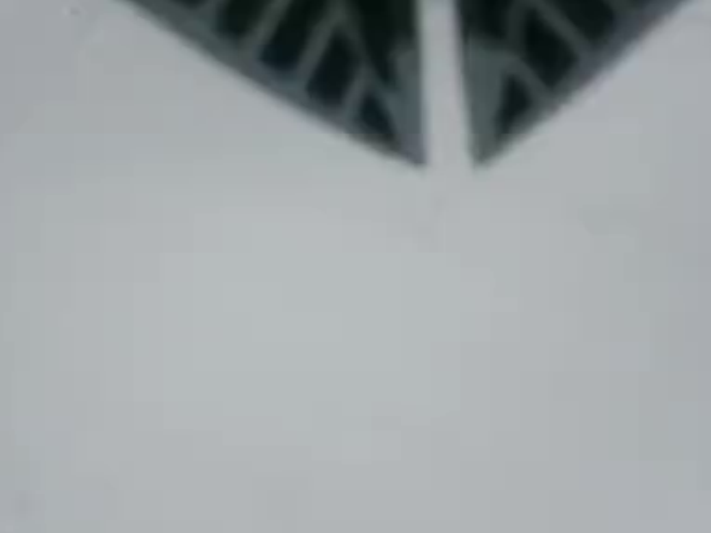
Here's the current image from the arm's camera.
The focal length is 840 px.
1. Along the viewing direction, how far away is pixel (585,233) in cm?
21.1 centimetres
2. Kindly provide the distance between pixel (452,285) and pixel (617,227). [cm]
4.1 centimetres
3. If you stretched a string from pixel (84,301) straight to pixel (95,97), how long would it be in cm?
5.5 centimetres
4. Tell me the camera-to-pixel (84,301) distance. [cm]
21.5 centimetres
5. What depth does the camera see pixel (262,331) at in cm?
22.2 centimetres
